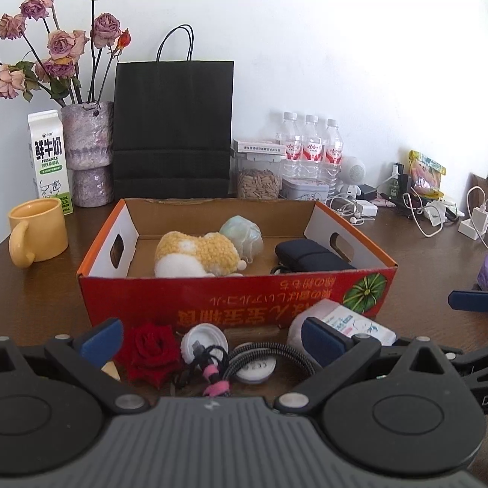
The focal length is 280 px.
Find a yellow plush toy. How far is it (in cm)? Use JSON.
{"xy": [181, 255], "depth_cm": 30.4}
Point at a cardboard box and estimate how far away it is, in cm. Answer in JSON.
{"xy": [119, 285], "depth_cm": 22.7}
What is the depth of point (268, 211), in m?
0.451
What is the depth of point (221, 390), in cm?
18.5
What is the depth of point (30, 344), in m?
0.232
